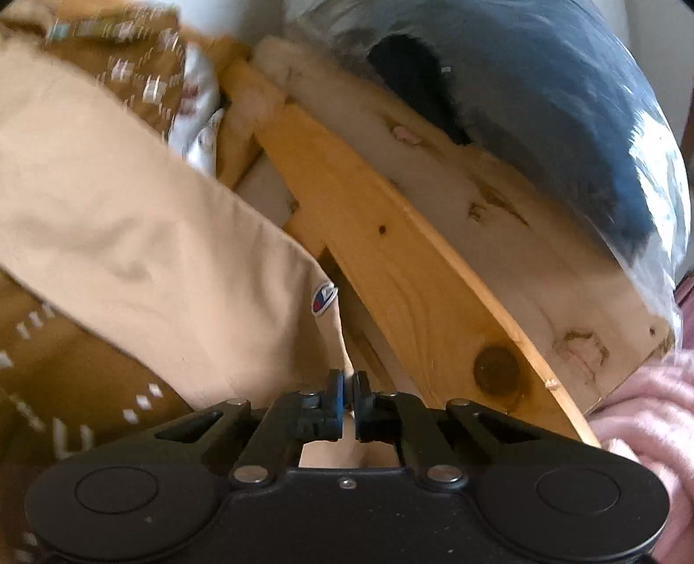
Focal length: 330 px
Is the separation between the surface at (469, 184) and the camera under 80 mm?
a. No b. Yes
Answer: a.
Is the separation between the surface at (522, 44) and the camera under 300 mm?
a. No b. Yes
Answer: b.
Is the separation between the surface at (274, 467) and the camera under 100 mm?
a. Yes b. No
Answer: a.
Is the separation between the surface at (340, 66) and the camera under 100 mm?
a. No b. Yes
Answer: a.
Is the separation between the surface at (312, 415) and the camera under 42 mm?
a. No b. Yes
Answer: a.
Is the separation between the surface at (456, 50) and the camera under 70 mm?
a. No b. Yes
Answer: a.
